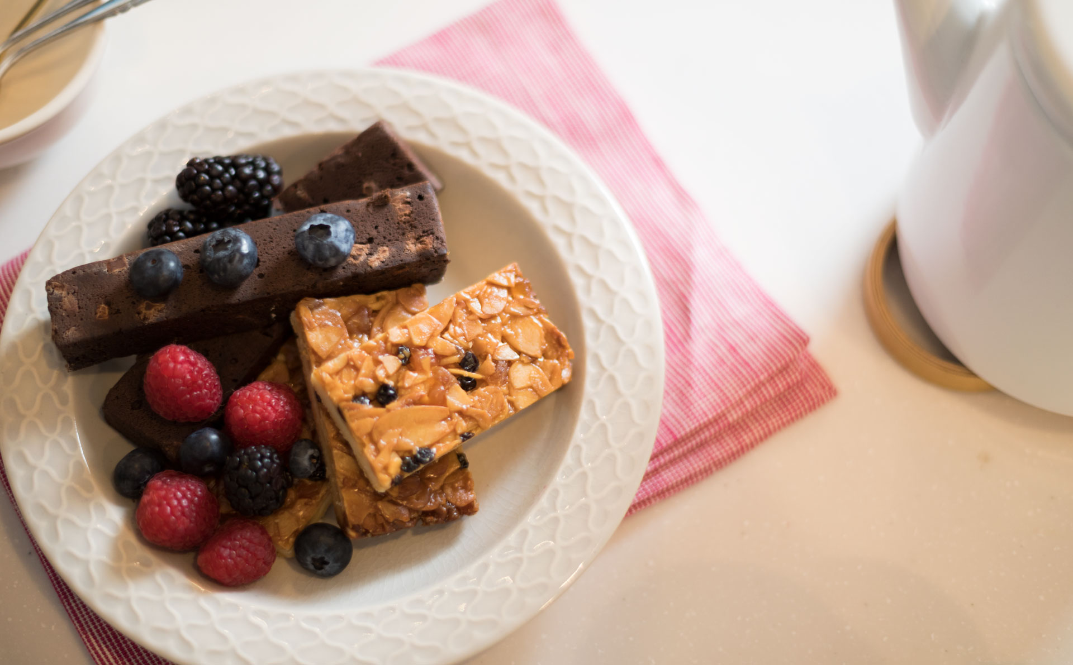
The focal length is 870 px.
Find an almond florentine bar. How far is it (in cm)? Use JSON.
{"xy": [433, 371], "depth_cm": 22.5}
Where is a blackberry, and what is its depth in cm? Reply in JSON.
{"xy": [231, 185], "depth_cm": 23.7}
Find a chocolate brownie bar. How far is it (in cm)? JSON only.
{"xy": [255, 301], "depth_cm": 22.9}
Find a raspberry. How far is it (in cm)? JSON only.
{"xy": [177, 511], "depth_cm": 21.1}
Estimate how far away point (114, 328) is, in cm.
22.2
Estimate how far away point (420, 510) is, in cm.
22.5
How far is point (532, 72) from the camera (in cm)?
28.6
